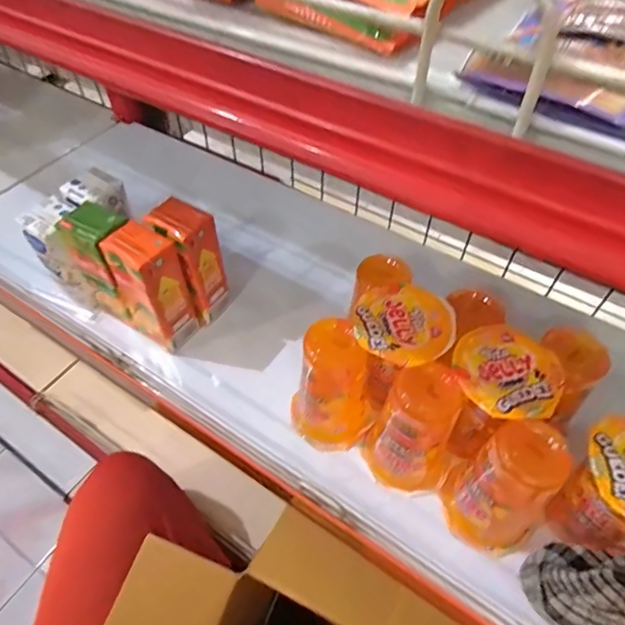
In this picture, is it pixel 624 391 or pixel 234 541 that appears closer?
pixel 624 391

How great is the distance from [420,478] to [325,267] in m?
0.256

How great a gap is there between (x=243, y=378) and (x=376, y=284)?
6.38 inches

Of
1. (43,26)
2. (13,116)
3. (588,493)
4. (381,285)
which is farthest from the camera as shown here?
(13,116)

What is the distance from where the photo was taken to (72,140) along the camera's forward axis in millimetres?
673

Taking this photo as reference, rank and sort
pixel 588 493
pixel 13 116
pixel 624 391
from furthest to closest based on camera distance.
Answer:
pixel 13 116 > pixel 624 391 > pixel 588 493

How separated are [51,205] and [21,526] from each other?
0.978 meters

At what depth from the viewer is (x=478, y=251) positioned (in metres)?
0.549

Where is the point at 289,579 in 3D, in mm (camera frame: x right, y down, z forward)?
(-22, 255, 454)

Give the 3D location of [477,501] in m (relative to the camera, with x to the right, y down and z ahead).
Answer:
(0.114, 0.131, 0.330)

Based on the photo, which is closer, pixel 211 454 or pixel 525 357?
pixel 525 357

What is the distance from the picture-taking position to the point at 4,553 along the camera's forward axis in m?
1.058

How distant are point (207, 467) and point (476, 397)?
1.752ft

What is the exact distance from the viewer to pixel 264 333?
1.563ft

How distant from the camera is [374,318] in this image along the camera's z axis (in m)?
0.347

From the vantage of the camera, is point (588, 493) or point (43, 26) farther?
point (588, 493)

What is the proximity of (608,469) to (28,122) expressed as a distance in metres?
0.813

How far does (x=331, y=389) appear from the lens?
13.76 inches

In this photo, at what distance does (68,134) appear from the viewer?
26.74 inches

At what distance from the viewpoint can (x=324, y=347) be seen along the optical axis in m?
0.342

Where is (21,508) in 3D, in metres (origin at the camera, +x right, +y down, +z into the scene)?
(-0.673, 0.453, 1.101)

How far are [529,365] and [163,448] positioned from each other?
59.0 cm

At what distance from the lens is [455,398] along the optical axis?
31.0 cm
